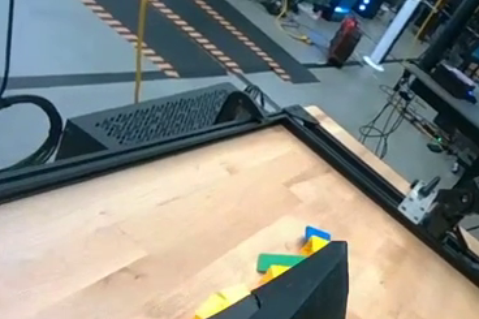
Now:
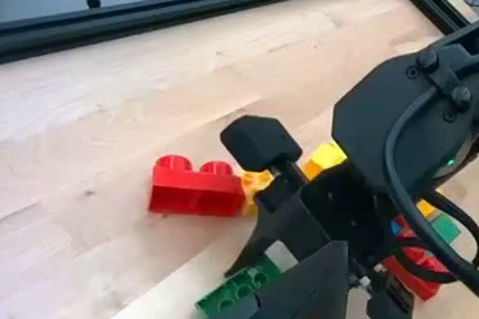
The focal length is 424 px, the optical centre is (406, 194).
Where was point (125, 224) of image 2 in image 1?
out of view
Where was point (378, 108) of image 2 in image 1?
moved
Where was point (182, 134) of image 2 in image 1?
[51, 305]
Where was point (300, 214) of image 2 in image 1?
out of view
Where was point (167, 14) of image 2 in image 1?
[46, 181]
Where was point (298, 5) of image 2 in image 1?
[191, 158]
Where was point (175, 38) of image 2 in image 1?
[52, 202]
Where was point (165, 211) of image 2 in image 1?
out of view
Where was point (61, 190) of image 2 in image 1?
out of view
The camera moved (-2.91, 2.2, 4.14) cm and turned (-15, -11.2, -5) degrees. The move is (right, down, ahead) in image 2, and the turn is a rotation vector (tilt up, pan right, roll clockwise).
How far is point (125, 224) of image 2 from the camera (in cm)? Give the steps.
Same point in image 1: out of view, so can't triangulate
Depth ≈ 30.8 cm
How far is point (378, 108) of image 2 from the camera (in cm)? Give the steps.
Same point in image 1: it moved, so can't triangulate
Depth ≈ 21.5 cm
